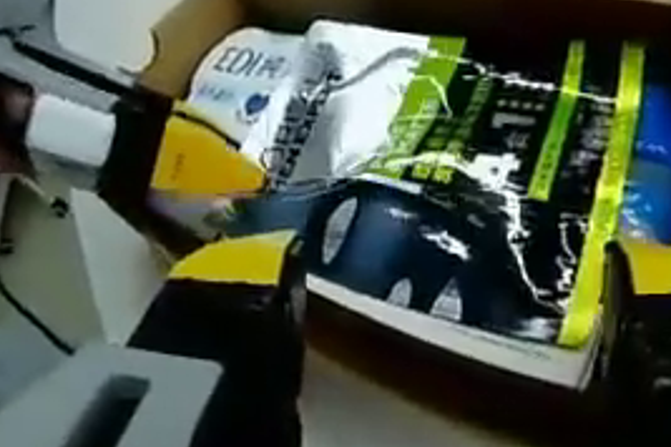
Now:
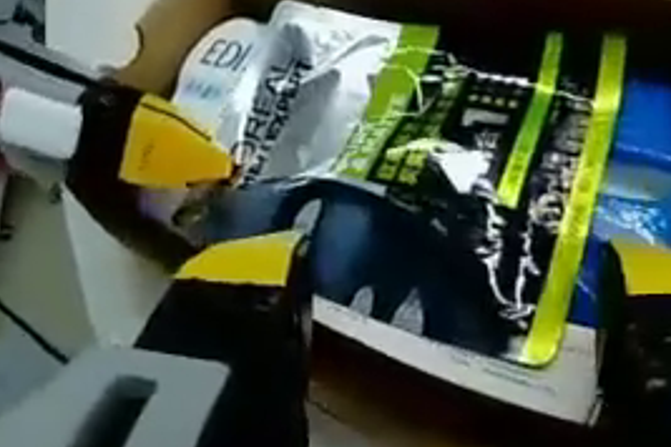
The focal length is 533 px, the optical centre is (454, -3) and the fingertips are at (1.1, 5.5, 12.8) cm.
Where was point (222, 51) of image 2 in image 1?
[234, 58]
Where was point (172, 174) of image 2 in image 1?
[204, 182]
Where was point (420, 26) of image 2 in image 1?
[446, 38]
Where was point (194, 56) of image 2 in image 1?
[208, 62]
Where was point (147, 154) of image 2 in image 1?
[179, 162]
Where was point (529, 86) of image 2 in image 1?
[554, 90]
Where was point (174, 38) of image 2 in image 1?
[189, 46]
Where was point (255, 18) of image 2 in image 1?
[267, 28]
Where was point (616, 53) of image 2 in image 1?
[635, 60]
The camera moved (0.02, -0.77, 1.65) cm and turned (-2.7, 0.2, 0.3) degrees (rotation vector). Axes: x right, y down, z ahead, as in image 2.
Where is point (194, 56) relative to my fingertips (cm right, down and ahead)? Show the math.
In image 1: (208, 62)
Lens distortion: large, but it has little effect on this depth
Without the rotation = (208, 62) rotated by (2.7, -0.2, -0.3) degrees = (207, 38)
Shift in y = 38 - 56 = -18 px
Pixels from centre = 38 - (-3) = 41 px
Depth = (focal length * move down - pixels from centre * move ahead) / shift = (533 * (-0.77) - 41 * 1.65) / (-18) = (-410.41 - 67.65) / (-18) = -478.06 / (-18) = 26.6 cm
Right of the camera ≈ -14.2 cm
Down from the camera ≈ 3.3 cm
Offset = (right, down, depth) - fingertips = (-14.2, 3.3, 26.6) - (1.1, 5.5, 12.8) = (-15.3, -2.2, 13.8) cm
Between the fingers? no
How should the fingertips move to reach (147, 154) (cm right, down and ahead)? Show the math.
In image 1: (179, 162)
Lens distortion: too large to triangulate
Depth ≈ 16.5 cm
Right of the camera ≈ -11.2 cm
Down from the camera ≈ 5.8 cm
Offset = (right, down, depth) - fingertips = (-11.2, 5.8, 16.5) - (1.1, 5.5, 12.8) = (-12.3, 0.3, 3.7) cm
Between the fingers? no
